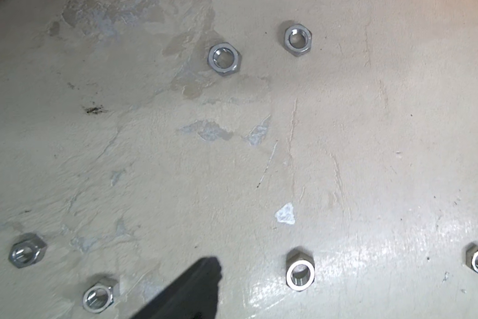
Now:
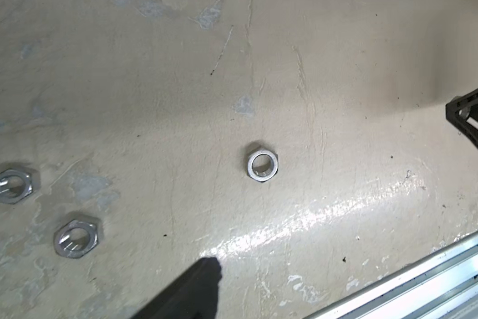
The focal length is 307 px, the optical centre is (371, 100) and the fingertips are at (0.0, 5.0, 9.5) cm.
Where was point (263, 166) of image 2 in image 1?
[301, 272]
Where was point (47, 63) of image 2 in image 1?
[129, 187]
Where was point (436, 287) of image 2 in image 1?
out of view
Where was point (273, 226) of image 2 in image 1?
out of view
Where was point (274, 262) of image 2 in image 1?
out of view
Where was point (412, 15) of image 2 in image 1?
[447, 111]
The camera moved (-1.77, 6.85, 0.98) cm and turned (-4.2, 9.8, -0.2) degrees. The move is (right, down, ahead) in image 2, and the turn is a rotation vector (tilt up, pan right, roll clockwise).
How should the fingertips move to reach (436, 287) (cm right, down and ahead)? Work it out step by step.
Same point in image 1: out of view, so can't triangulate
Depth ≈ 31.6 cm
Right of the camera ≈ 6.7 cm
Down from the camera ≈ 18.1 cm
From the fingertips = (right, down, depth) - fingertips = (6.7, 18.1, 31.6) - (0.0, 5.0, 9.5) = (6.7, 13.1, 22.1) cm
Would closing now pinch that exact spot? no
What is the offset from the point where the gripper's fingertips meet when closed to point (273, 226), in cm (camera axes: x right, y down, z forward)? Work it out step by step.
Same point in image 1: out of view, so can't triangulate
Depth ≈ 25.0 cm
Right of the camera ≈ -8.0 cm
Down from the camera ≈ 9.7 cm
From the fingertips = (right, down, depth) - fingertips = (-8.0, 9.7, 25.0) - (0.0, 5.0, 9.5) = (-8.0, 4.7, 15.5) cm
Would closing now pinch that exact spot? no
